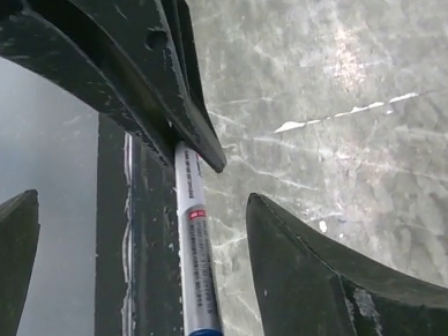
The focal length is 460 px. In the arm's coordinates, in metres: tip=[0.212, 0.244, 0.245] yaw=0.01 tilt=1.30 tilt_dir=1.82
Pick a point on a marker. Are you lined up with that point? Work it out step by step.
Marker: at (194, 267)
Spot straight below the gripper: (173, 212)
Offset right in the image: about 0.018 m
Offset up in the image: about -0.020 m
Image right, in the arm's axes = (cos(yaw), sin(yaw)) = (cos(0.01), sin(0.01)) = (1.000, 0.010)
Image up, in the arm's axes = (-sin(yaw), cos(yaw)) = (-0.010, 1.000)
Move = offset right * image right + offset up * image up = 0.018 * (1.000, 0.010) + (-0.020) * (-0.010, 1.000) = (0.018, -0.020) m
Goal = tip + move = (0.212, 0.244) + (0.018, -0.020) = (0.230, 0.224) m
Distance to move = sqrt(0.018^2 + (-0.020)^2) = 0.027 m
Lined up (within 0.02 m)? 0.027 >= 0.02, so no
